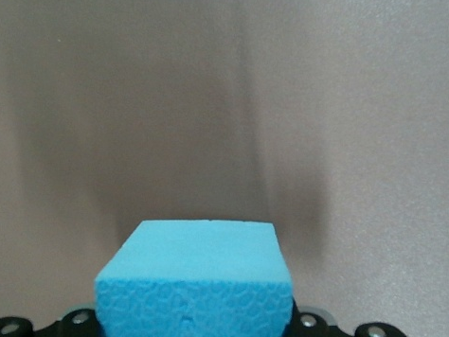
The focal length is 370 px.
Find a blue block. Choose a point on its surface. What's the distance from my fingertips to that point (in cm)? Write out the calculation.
Where the fingertips would meet: pixel (204, 298), depth ≈ 16.4 cm
Blue block: pixel (193, 294), depth ≈ 10.5 cm
Ahead = object depth - fingertip depth = 10.5 - 16.4 = -5.9 cm
Right of the fingertips ≈ 0.1 cm
Down from the fingertips ≈ -2.4 cm
Distance = √(ahead² + right² + down²) = √((-5.9)² + 0.1² + (-2.4)²) = 6.4 cm
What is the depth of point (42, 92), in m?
0.178
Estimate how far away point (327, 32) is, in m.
0.154
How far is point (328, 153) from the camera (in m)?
0.158
